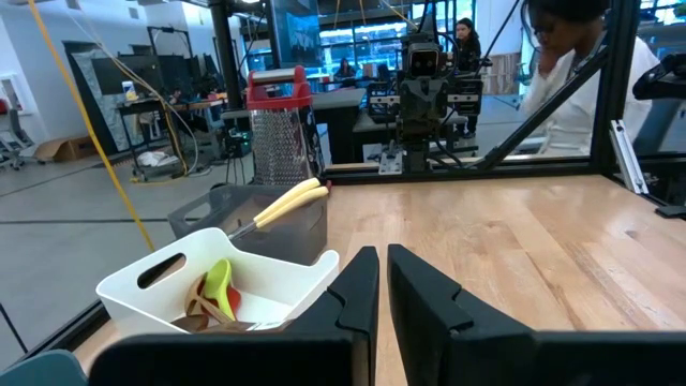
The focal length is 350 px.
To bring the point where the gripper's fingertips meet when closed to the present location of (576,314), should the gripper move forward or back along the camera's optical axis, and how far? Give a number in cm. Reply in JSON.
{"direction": "forward", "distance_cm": 22.0}

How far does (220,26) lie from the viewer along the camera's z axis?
3.653ft

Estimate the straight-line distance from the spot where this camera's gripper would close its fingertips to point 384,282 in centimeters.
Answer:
31.7

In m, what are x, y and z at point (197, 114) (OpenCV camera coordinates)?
(-2.123, -1.182, 4.956)

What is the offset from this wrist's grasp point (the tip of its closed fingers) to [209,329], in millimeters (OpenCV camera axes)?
(-133, 101, 203)

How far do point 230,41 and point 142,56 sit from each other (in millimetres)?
4202

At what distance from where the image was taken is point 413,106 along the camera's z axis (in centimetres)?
54.3

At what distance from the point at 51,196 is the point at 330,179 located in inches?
187.05

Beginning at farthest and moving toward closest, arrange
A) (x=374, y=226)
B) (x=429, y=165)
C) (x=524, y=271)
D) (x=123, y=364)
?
(x=429, y=165) > (x=374, y=226) > (x=524, y=271) > (x=123, y=364)

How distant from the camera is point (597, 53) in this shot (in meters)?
0.612

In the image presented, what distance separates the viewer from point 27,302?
2021mm

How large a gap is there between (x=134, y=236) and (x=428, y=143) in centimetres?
281.9

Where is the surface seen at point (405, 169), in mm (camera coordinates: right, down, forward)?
(129, -58, 754)

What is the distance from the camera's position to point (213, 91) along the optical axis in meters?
5.073

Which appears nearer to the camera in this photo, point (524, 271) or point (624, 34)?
point (524, 271)

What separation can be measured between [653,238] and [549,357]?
548mm

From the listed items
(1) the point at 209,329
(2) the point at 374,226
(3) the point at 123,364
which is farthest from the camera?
(2) the point at 374,226

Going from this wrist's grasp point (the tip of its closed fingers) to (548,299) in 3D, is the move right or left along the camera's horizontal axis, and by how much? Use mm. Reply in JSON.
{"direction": "right", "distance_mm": 197}

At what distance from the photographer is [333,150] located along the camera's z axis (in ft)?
3.781

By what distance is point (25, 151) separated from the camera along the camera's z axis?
4926mm

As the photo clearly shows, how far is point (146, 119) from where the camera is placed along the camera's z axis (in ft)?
16.193

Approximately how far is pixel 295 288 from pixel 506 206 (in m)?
0.389

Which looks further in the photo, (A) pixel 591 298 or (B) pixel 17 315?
(B) pixel 17 315

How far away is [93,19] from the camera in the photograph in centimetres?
443.1

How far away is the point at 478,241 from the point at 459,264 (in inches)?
2.60

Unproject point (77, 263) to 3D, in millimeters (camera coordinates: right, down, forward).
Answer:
(-1912, 474, 2449)
